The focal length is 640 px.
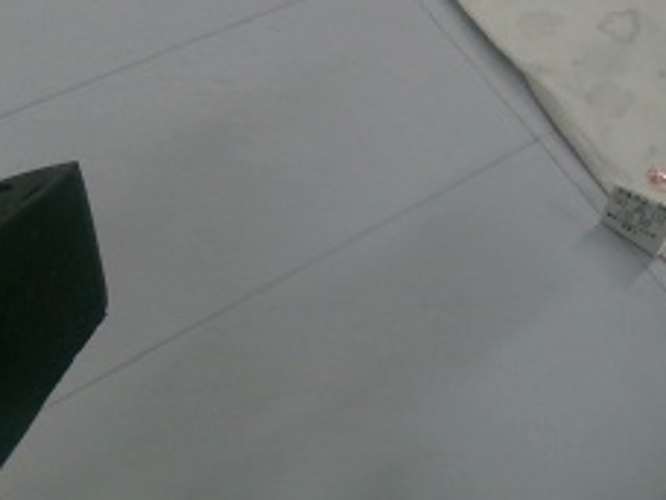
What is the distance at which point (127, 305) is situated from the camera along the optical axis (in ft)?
0.59

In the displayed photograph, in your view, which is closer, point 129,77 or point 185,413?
point 185,413

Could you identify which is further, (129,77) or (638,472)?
(129,77)

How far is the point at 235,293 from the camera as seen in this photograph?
182 millimetres

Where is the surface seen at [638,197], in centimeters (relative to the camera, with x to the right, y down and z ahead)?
(8.9, -1.5, 17.9)

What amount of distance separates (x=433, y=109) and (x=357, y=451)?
114 mm

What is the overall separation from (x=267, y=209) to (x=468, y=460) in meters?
0.09

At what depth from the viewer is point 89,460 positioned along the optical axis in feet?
0.53

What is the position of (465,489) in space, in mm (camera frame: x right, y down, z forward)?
(34, 61, 161)

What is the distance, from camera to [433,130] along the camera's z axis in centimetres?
20.9

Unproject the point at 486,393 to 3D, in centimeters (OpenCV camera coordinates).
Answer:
(4.2, 3.9, 17.2)

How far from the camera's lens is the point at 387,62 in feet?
0.72

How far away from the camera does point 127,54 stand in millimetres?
217

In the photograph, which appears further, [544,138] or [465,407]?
[544,138]

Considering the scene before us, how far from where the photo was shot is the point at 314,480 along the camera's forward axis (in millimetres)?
161

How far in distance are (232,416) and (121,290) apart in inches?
1.89

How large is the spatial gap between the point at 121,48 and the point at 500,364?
161mm

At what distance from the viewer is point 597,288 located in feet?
0.61

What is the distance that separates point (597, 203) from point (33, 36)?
19.6 centimetres

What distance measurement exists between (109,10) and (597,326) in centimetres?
19.3

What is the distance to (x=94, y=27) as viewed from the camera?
22.1 centimetres
